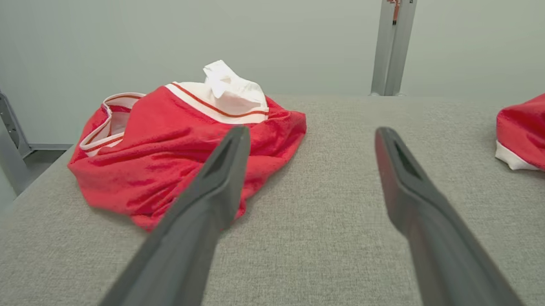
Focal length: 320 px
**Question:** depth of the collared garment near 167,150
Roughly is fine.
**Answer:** 28 cm.

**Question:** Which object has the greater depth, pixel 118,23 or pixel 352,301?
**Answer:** Pixel 118,23.

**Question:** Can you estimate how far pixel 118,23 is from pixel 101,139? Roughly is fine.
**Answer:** 52 cm.

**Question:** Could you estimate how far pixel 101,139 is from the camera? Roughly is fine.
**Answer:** 33 cm.

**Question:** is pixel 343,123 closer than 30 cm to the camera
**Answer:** Nope.

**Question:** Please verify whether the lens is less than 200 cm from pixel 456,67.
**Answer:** Yep.

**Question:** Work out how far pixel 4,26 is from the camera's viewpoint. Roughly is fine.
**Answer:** 74 cm.

